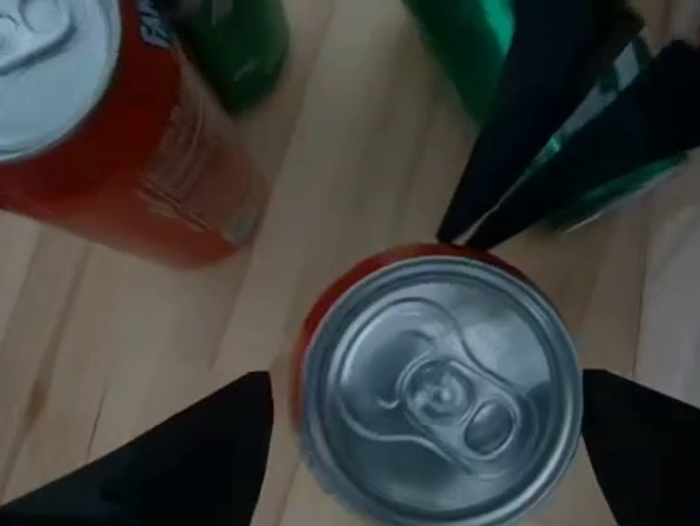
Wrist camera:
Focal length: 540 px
Input: With two side-by-side cameras at this spot, which would have the smaller pixel offset between views: the green can located at 231,32 or the red can located at 43,92?
1: the green can 2: the red can
Output: 1
Input: If every pixel's x is replaced by the image width minus x, which side of the green can located at 231,32 does the red can located at 43,92 land on, right or left?
1: right 2: left
Output: 1
Input: If the photo were rotated 180 degrees, which side of the red can located at 43,92 would the green can located at 231,32 be on, left or right?
1: right 2: left
Output: 2
